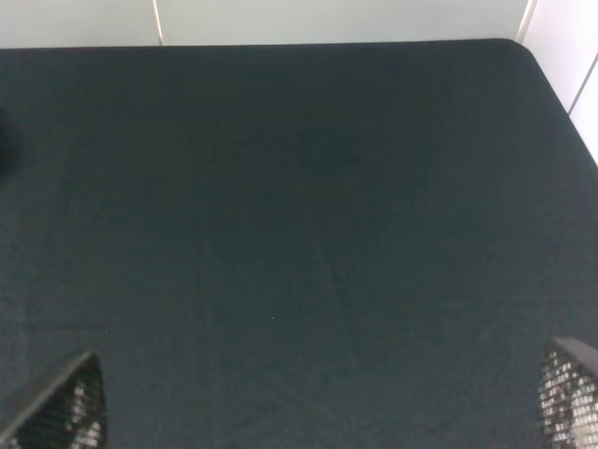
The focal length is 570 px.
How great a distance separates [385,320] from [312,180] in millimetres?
150

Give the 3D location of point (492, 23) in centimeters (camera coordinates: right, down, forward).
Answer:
(21.8, -22.9, 65.2)

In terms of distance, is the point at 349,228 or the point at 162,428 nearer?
the point at 162,428

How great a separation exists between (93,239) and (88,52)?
0.823ft

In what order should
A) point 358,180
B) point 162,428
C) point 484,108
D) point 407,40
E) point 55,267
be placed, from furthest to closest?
point 407,40 → point 484,108 → point 358,180 → point 55,267 → point 162,428

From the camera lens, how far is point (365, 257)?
460mm

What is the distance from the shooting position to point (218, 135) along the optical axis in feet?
1.773

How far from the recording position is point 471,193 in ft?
1.674

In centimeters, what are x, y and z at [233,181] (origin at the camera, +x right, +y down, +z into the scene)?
(-6.0, -4.0, 50.5)

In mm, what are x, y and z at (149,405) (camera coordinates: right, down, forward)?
(-99, 118, 376)

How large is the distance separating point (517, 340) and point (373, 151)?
0.215 m

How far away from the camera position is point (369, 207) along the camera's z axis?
1.621 feet

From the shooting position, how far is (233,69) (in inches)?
23.83

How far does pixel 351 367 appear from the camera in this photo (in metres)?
0.401

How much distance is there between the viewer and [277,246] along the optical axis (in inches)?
18.22

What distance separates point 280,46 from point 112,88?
0.614 ft

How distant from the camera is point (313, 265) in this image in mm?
453

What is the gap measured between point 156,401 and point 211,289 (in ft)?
0.301

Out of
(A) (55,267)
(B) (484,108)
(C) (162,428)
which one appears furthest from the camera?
(B) (484,108)

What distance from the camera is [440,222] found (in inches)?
19.19

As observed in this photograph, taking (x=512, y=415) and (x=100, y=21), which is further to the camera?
(x=100, y=21)

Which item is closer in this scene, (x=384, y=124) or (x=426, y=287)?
(x=426, y=287)

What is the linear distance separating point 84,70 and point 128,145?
0.406 feet
